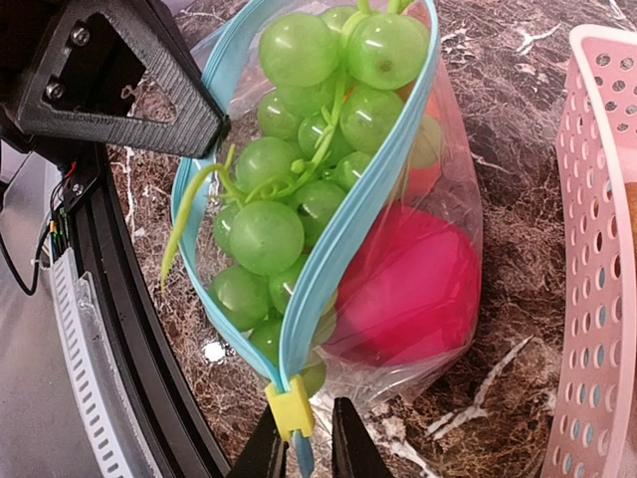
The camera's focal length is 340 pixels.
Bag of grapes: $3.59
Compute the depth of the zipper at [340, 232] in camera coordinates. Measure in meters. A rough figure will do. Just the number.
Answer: 0.07
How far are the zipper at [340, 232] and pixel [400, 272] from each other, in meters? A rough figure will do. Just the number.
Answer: 0.04
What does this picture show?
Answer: A robot gripper is at an open zip bag holding green grapes and a bright pink item, beside a pink basket on a dark marbled surface.
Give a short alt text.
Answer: Robot gripper at a zip bag of green grapes
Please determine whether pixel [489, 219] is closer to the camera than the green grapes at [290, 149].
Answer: no
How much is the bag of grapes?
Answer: $3.59
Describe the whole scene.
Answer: A clear bag with a light blue zip edge and a yellow slider lies open on a brown marbled surface, with green grapes and a bright pink object inside. Black gripper parts reach in from the left and bottom. A pink basket with holes stands at the right.
